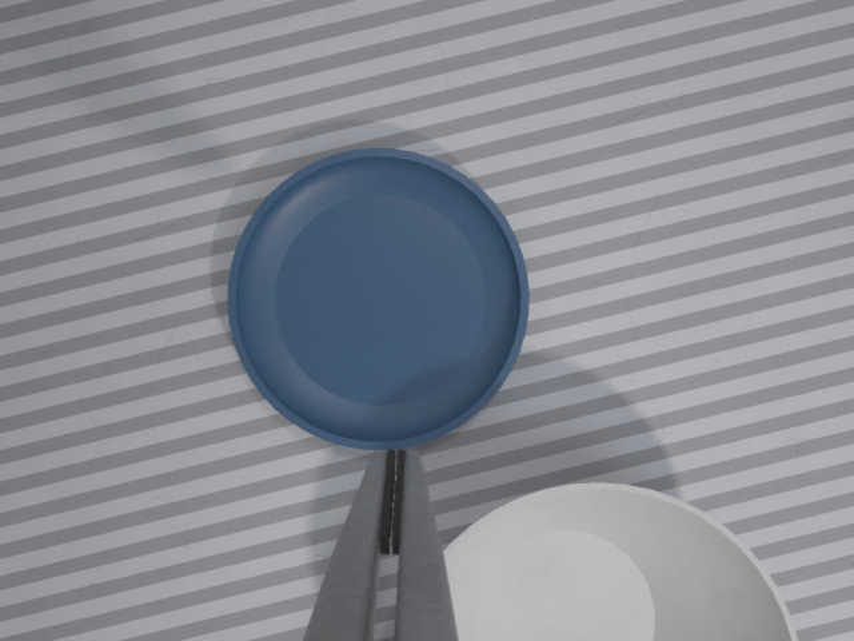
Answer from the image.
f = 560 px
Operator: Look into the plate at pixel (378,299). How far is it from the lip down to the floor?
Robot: Approx. 0.01 meters.
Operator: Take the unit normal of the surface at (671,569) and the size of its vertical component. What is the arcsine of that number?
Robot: Approx. 40 deg.
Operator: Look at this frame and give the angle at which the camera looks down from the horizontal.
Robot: Approx. 90 deg.
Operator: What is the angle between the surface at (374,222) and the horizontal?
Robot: Approx. 0 deg.
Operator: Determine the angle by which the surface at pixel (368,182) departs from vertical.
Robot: Approx. 65 deg.
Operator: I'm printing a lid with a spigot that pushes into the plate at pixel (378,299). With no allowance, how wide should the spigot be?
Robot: Approx. 0.13 meters.
